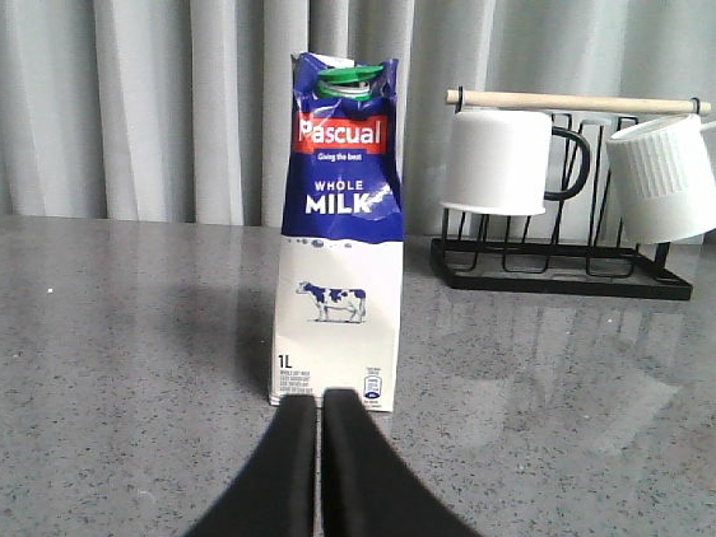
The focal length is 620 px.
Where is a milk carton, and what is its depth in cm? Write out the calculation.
Location: (340, 243)
Edges: (281, 228), (403, 236)
Size in the image = √((403 - 281)² + (236 - 228)²) = 122 px
Real size ≈ 6.5 cm
Distance = focal length · real size / size in the image = 620 · 6.5 / 122 = 33.0 cm
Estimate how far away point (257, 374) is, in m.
0.403
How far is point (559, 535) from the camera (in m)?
0.281
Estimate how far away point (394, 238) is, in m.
0.333
